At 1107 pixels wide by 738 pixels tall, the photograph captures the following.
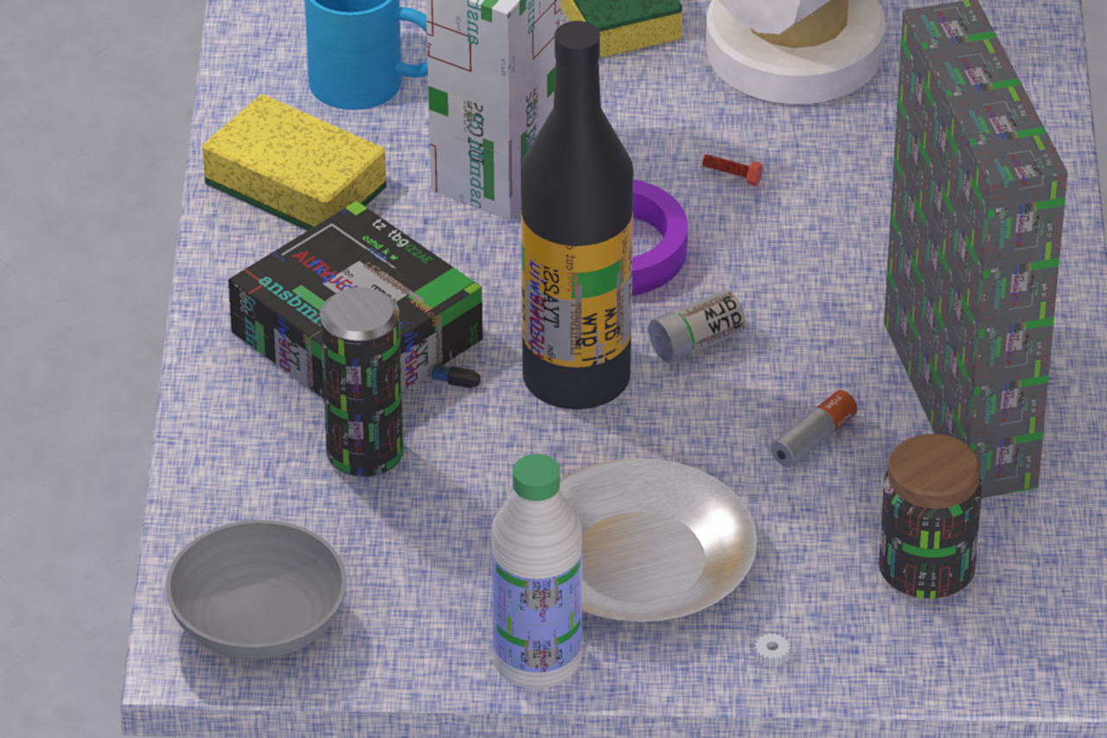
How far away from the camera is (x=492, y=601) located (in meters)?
3.064

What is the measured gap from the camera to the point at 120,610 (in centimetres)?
402.6

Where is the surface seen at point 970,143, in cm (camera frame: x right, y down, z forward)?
(27.0, -14.6, 305.0)

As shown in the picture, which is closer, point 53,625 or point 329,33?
point 329,33

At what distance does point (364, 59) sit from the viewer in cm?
349.1

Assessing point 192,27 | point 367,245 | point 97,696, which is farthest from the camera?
point 192,27

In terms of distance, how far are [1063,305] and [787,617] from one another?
1.229 ft

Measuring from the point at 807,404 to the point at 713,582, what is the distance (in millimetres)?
199

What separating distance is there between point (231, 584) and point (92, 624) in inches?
35.08

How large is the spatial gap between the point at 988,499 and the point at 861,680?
0.642 feet

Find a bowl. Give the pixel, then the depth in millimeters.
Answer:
[256, 588], 3142 millimeters

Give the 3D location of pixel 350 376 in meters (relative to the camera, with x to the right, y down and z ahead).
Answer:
(-0.136, 0.005, 3.160)

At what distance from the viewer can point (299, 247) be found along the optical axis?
10.917ft

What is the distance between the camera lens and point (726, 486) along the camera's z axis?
319.0 centimetres

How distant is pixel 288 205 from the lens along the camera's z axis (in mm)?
3414

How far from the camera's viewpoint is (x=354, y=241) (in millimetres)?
3332

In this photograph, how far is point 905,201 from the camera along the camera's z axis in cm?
322.8

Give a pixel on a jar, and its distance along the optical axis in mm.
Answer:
(931, 516), 3083 mm

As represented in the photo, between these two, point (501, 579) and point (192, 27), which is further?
point (192, 27)
